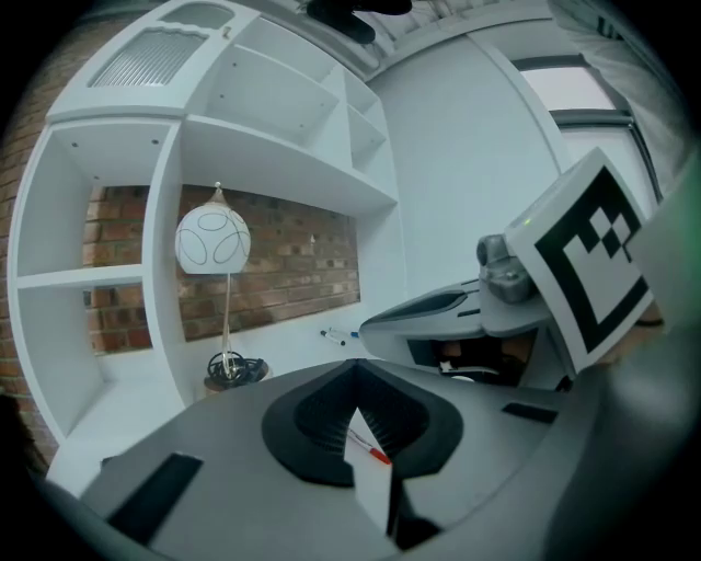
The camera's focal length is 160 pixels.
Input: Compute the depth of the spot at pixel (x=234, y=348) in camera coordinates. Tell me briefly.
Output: Depth: 15 in.
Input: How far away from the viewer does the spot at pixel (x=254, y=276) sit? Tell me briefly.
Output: Close to 20 in.
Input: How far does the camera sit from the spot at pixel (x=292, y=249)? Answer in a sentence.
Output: It's about 24 in away.
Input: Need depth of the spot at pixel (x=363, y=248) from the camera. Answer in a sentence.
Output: Its depth is about 30 in.
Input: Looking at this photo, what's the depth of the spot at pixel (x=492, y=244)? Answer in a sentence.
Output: The depth is 3 in.
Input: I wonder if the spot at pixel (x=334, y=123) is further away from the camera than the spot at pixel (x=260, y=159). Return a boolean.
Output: true
